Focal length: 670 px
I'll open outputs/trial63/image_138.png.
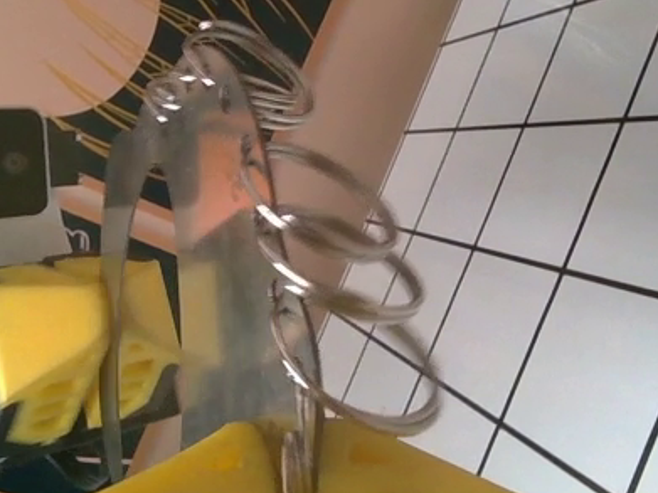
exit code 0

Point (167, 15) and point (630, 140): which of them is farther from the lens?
Point (167, 15)

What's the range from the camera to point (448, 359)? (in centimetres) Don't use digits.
Forty-nine centimetres

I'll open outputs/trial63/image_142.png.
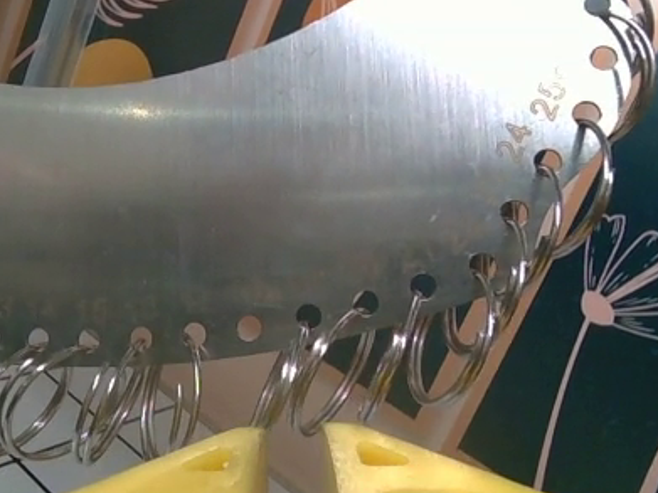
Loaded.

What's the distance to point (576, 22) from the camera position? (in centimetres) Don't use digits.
Ten centimetres

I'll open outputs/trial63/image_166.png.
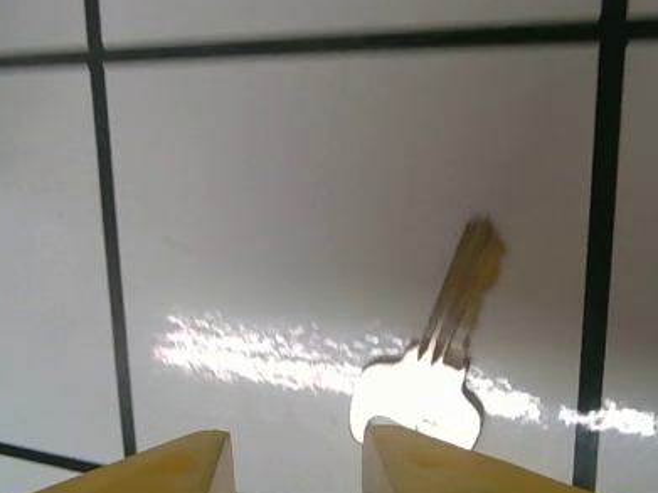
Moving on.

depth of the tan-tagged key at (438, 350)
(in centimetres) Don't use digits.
Thirteen centimetres

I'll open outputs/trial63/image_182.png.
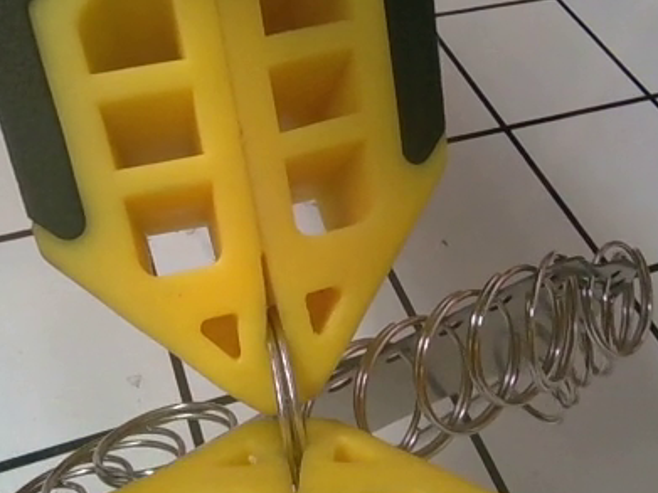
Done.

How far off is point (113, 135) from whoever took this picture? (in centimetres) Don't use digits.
Eight centimetres

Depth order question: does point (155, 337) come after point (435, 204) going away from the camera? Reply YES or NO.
NO

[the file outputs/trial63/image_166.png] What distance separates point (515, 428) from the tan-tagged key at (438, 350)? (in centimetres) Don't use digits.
Two centimetres

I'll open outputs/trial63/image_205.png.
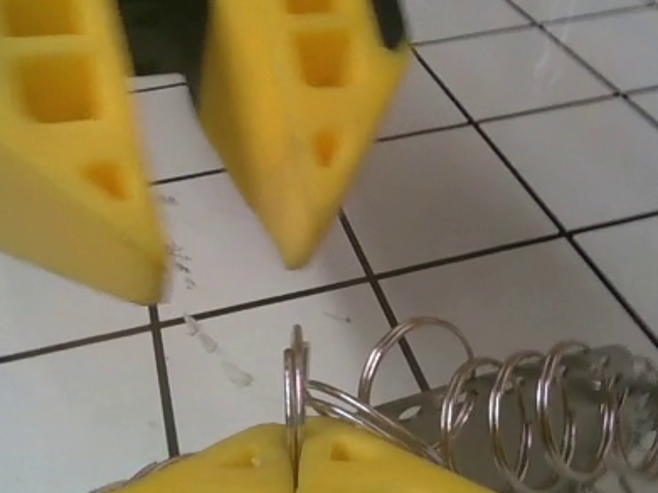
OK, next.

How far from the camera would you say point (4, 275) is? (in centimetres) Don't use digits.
Thirty-one centimetres

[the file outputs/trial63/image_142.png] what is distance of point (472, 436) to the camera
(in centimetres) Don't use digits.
Sixty centimetres

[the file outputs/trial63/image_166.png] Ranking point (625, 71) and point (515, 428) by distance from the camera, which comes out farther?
Point (515, 428)

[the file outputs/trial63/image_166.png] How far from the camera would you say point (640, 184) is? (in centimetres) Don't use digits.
Eleven centimetres

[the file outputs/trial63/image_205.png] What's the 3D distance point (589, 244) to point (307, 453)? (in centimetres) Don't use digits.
Twenty-eight centimetres

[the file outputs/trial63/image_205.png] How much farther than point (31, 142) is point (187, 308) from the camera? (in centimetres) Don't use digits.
Twenty-one centimetres

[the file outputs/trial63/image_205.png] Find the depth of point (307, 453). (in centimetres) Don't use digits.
Eight centimetres

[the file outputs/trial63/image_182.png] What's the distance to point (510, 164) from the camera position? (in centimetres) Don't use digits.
Thirty-five centimetres

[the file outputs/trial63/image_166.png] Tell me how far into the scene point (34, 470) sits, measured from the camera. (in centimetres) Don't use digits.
Seventeen centimetres

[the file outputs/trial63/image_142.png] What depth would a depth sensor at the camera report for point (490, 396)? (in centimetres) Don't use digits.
Fifty-nine centimetres

